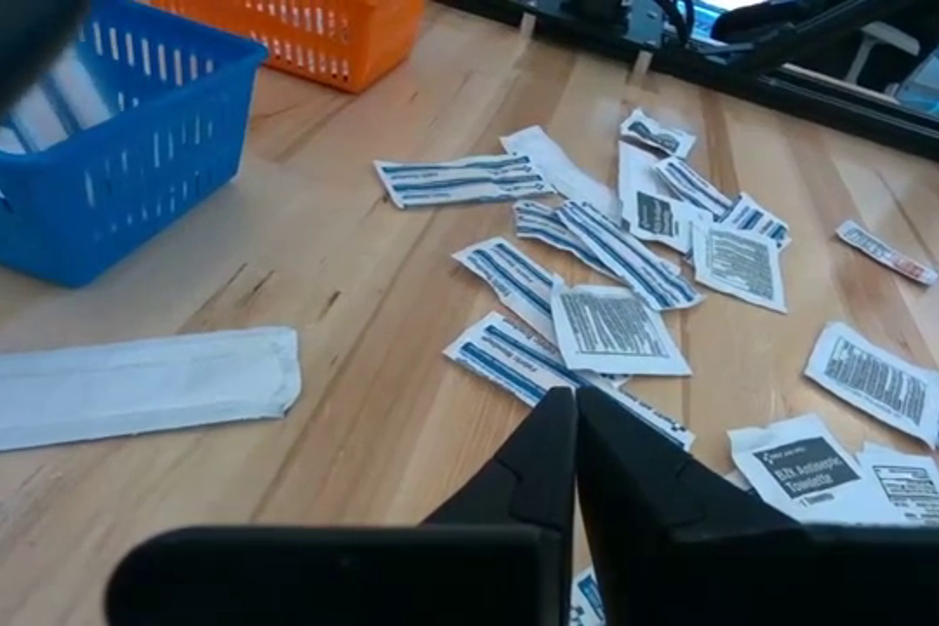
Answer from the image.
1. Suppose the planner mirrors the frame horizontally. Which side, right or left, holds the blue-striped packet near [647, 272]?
left
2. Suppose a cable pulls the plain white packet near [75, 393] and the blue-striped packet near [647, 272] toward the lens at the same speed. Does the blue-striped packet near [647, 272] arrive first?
no
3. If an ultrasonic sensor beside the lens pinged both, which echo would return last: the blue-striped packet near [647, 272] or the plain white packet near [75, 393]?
the blue-striped packet
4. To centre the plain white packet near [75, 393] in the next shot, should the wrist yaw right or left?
left
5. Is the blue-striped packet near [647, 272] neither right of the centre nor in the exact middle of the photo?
no
